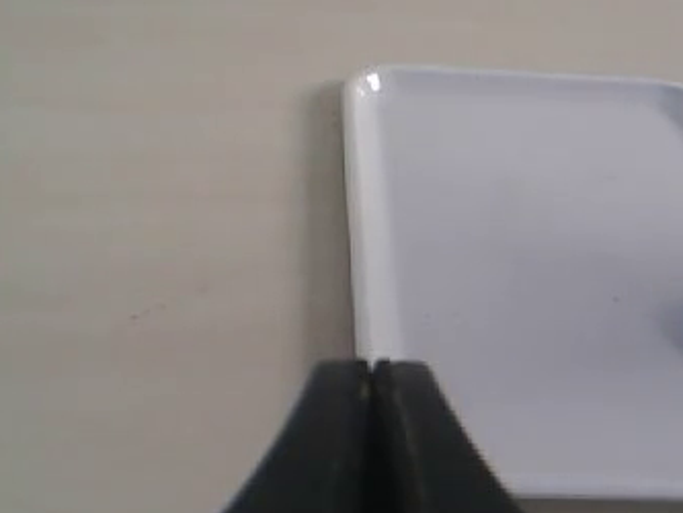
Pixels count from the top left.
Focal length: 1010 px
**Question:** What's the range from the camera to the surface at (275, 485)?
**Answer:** About 0.089 m

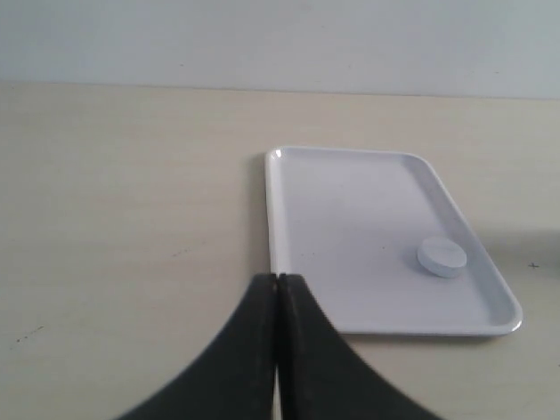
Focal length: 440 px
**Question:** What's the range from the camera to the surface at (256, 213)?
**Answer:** About 0.415 m

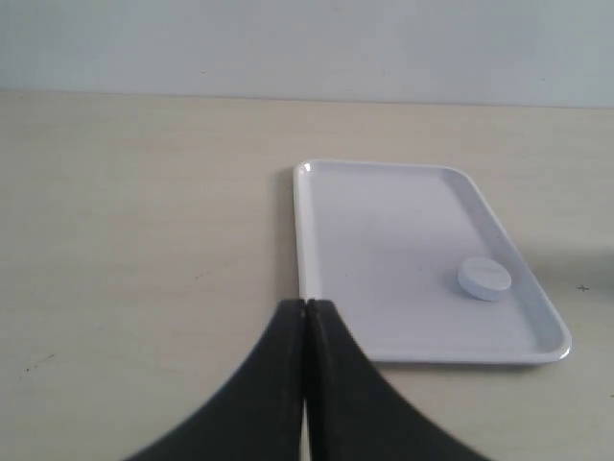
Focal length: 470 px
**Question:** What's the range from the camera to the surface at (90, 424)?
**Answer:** About 0.260 m

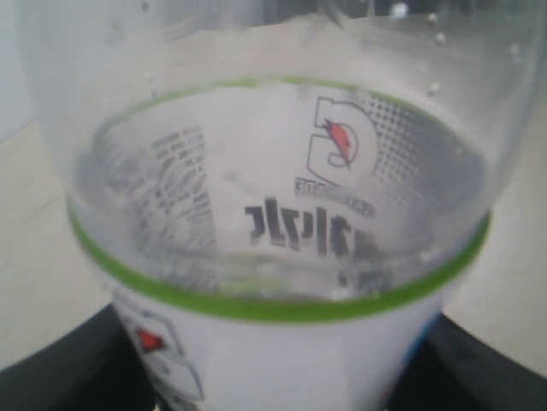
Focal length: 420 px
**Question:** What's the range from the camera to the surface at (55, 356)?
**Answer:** About 0.073 m

